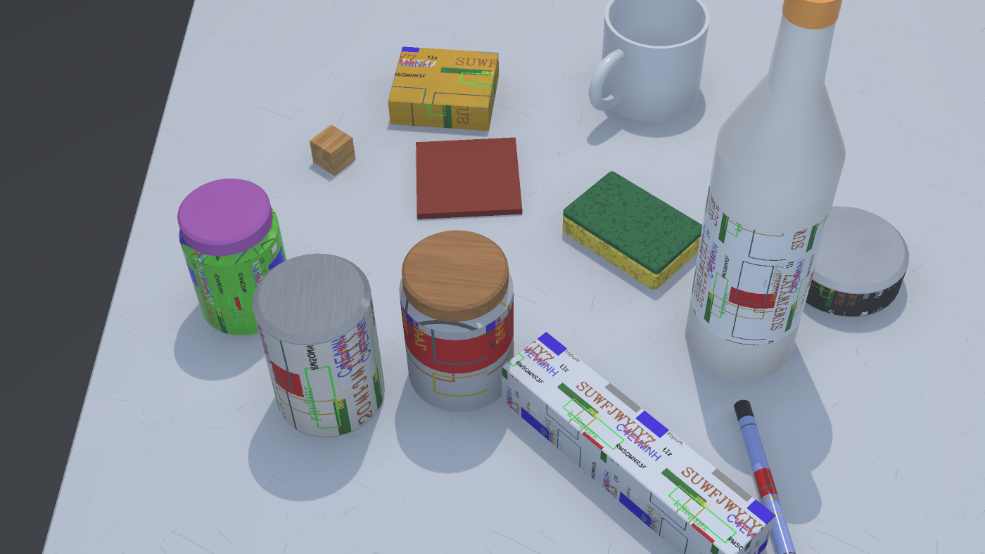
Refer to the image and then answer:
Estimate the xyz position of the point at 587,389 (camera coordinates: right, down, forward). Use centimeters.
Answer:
(6.2, 7.3, 79.0)

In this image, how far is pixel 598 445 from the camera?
0.76m

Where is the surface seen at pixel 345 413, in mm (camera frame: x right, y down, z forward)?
(-96, 89, 797)

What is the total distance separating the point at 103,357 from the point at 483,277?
0.975 feet

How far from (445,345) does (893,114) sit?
48.0 centimetres

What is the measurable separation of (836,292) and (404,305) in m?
0.31

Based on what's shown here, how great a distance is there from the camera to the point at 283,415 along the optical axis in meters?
0.82

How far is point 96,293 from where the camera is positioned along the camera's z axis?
196.5 cm

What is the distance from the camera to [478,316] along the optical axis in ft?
2.48

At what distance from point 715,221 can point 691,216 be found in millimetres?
192

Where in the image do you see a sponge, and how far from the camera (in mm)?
[632, 230], 904 mm

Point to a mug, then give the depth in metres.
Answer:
(647, 69), 0.977 metres

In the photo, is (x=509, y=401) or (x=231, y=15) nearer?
(x=509, y=401)

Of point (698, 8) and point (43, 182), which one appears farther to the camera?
point (43, 182)

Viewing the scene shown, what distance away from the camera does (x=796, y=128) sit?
2.248ft

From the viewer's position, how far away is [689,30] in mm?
1026

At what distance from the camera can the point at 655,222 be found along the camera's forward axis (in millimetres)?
909

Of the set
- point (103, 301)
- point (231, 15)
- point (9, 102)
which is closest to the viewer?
point (231, 15)

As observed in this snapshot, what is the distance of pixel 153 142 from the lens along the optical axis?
2199mm
